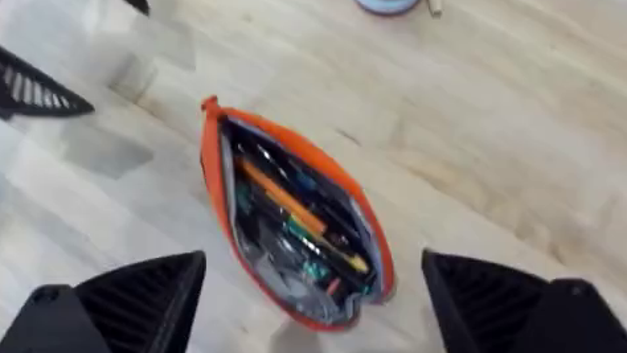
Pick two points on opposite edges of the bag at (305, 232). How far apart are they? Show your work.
Physical size ≈ 22.6 cm
Endpoints: (208, 98), (361, 309)
Size in the image = √((361 - 208)² + (309 - 98)²) = 261 px
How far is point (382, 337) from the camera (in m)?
0.439
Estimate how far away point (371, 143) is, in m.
0.482
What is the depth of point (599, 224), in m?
0.449
